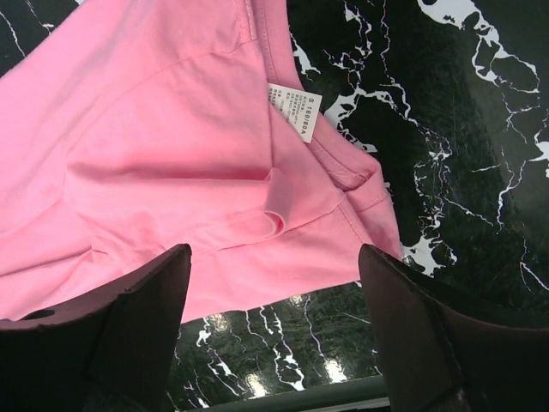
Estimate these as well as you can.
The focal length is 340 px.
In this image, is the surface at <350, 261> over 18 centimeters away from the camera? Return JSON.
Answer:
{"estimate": true}
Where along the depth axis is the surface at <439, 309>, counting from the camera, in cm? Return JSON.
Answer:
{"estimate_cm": 7.9}
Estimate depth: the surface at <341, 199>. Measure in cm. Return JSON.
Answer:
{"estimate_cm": 22.2}
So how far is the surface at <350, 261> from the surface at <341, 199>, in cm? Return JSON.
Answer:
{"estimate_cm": 4.6}
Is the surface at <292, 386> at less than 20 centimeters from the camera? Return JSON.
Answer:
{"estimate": false}
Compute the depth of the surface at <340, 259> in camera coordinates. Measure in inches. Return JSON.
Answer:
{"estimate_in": 9.4}
